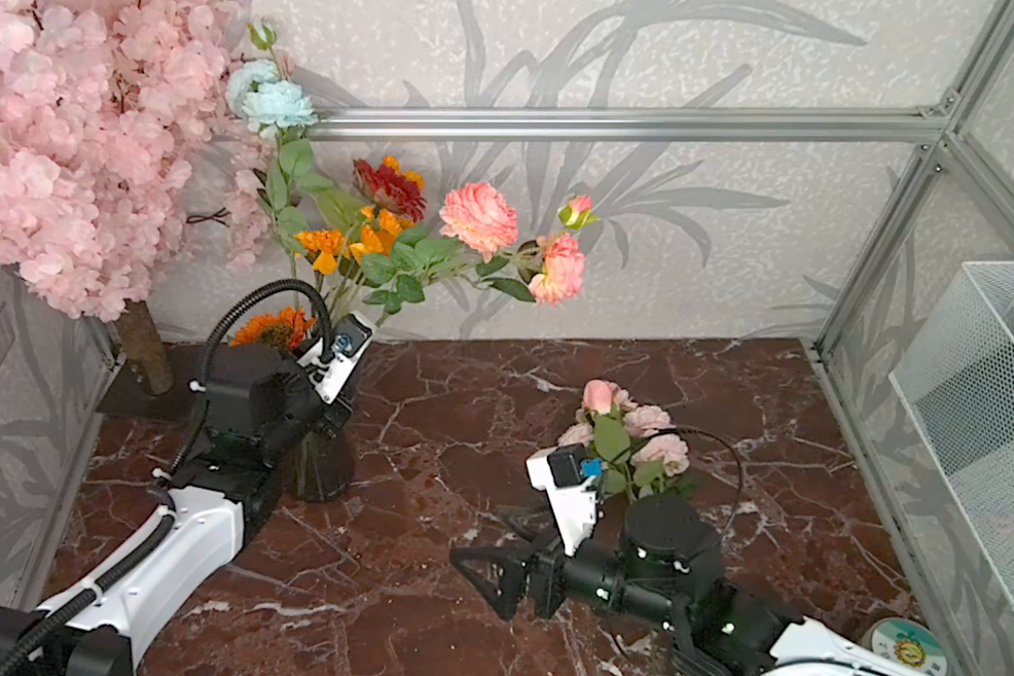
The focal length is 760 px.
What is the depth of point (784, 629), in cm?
57.4
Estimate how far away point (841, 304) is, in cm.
119.6
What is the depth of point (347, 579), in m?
0.970
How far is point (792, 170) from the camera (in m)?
1.045
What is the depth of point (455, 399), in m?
1.169
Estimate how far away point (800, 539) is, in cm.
100.7
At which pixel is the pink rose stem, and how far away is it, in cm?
(600, 395), 104.7 cm
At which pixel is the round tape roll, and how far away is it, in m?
(905, 641), 0.828 m
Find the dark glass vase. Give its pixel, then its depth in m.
(319, 468), 1.007 m
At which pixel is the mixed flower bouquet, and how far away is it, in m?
(369, 244), 0.808 m
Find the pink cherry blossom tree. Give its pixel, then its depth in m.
(93, 150), 0.808 m
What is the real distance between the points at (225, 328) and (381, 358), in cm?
60.6
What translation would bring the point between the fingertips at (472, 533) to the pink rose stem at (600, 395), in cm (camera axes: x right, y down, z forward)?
19.2, -14.0, 31.5
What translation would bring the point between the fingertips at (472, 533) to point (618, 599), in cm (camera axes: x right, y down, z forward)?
12.0, 4.2, -8.8
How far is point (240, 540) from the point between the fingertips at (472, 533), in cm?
22.4
